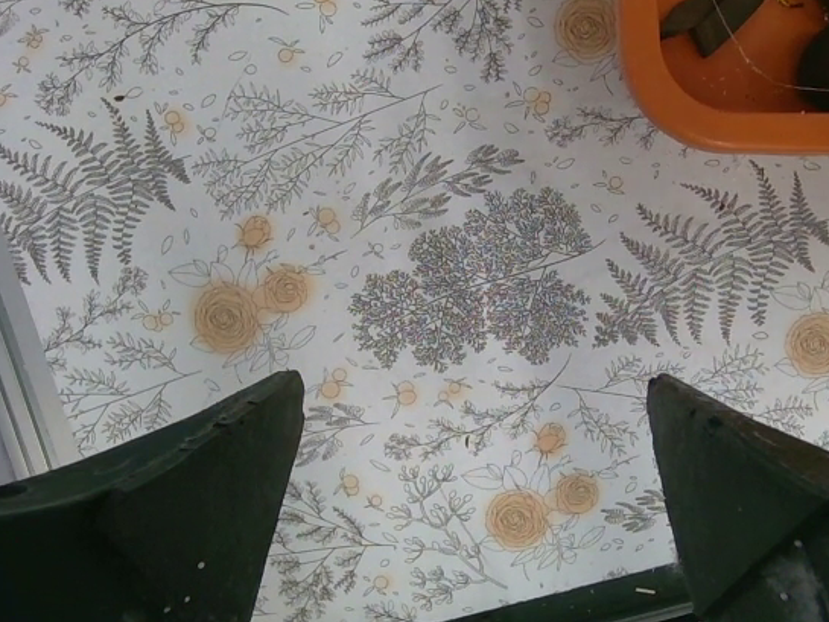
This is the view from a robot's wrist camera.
Euclidean distance to the orange tray near (726, 125) from fingertips - 171 millimetres
